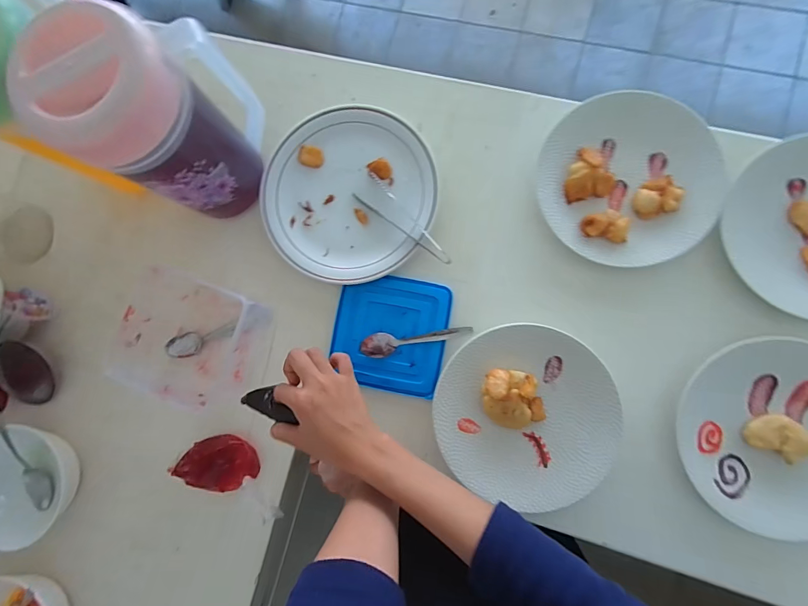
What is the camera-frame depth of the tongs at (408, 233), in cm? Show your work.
Opposite edges: (354, 192), (451, 261)
Real span parallel to the image plane: about 14.2 cm
Span in the image = sqrt((451 - 354)^2 + (261 - 192)^2) = 119 px
Focal length: about 400 px
Depth = focal length * real span / span in the image = 400 * 14.2 / 119 = 47.7 cm
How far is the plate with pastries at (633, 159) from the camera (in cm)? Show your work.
Opposite edges: (536, 178), (728, 178)
Real span parallel to the image plane: about 22.1 cm
Span in the image = 728 - 536 = 192 px
Depth = focal length * real span / span in the image = 400 * 22.1 / 192 = 46.0 cm
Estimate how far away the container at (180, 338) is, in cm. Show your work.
Opposite edges: (120, 317), (263, 371)
Real span parallel to the image plane: about 18.0 cm
Span in the image = sqrt((263 - 120)^2 + (371 - 317)^2) = 153 px
Depth = focal length * real span / span in the image = 400 * 18.0 / 153 = 47.1 cm
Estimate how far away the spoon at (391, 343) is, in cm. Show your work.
Opposite edges: (363, 339), (471, 332)
Real span parallel to the image plane: about 13.0 cm
Span in the image = sqrt((471 - 363)^2 + (339 - 332)^2) = 108 px
Depth = focal length * real span / span in the image = 400 * 13.0 / 108 = 48.1 cm
